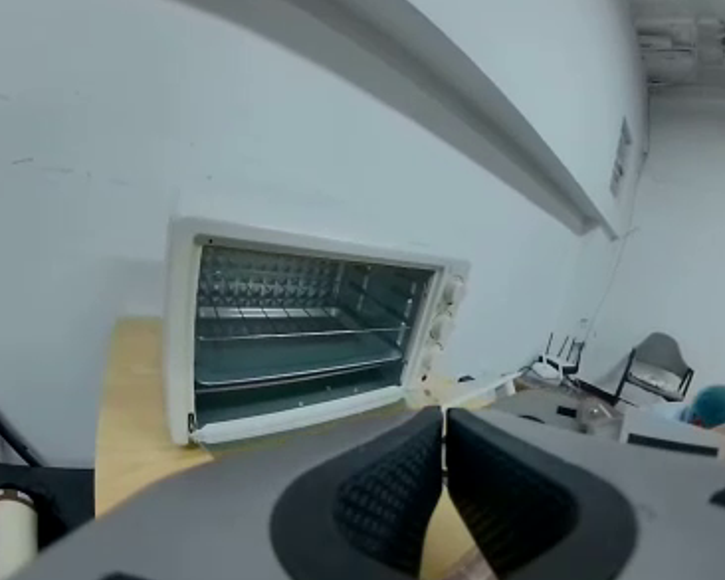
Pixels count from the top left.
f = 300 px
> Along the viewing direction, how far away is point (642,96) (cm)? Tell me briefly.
The camera is 163.3 cm from point (642,96).
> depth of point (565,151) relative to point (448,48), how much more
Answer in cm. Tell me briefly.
Close to 43.0 cm.
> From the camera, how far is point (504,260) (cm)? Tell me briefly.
That's 128.8 cm.
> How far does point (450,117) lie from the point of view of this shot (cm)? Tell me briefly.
Close to 83.7 cm.
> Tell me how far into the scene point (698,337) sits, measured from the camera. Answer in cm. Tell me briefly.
I'd estimate 150.6 cm.
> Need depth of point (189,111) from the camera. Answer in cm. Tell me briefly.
Around 50.8 cm.
